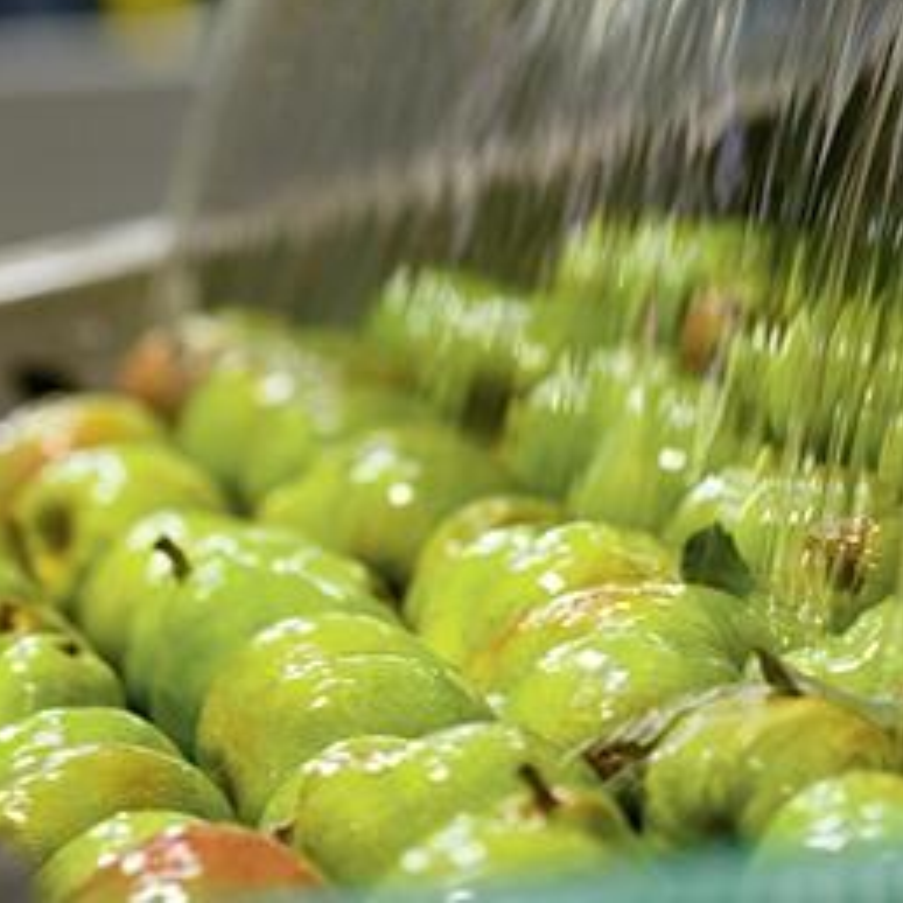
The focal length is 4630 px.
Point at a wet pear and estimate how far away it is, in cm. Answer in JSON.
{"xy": [411, 792], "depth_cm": 101.9}
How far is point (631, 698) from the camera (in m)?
1.072
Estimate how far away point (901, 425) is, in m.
1.132
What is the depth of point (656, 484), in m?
1.235
